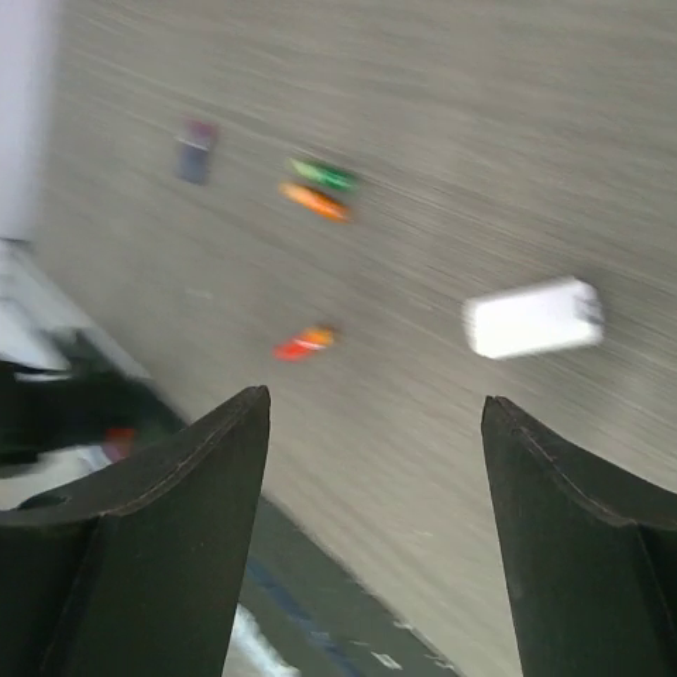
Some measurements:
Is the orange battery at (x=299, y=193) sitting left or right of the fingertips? Left.
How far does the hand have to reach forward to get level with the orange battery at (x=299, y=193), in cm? About 20.1 cm.
